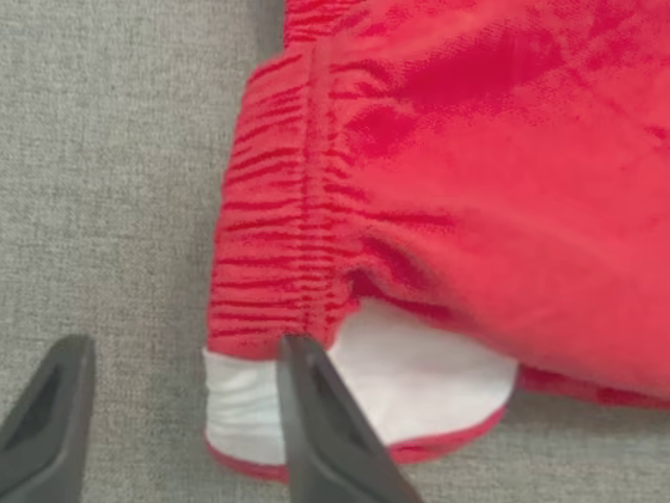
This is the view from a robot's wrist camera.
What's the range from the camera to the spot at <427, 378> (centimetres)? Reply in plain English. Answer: Estimated at 15.3 centimetres.
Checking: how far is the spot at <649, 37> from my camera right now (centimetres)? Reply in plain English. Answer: The spot at <649, 37> sits about 18.8 centimetres away.
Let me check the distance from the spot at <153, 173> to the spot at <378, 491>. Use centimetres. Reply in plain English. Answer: Straight line: 12.2 centimetres.
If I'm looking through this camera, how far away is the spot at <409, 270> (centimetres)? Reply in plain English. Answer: 14.6 centimetres from the camera.
